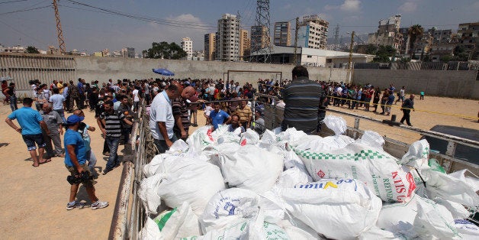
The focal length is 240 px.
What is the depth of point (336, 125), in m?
3.150
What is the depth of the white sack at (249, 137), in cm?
312.3
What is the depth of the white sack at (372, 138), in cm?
246.1
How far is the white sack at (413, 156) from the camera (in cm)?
189.5
